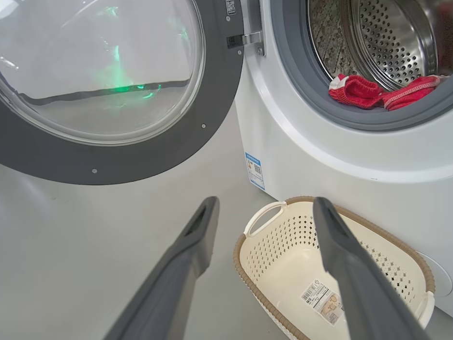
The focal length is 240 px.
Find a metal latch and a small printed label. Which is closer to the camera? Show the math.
Metal latch: at (250, 38), depth ≈ 43.0 cm
Small printed label: at (319, 298), depth ≈ 48.0 cm
Depths: 43.0 < 48.0
Closer: metal latch
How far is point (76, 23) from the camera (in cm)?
30.4
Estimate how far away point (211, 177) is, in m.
0.84
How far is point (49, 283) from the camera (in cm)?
55.5
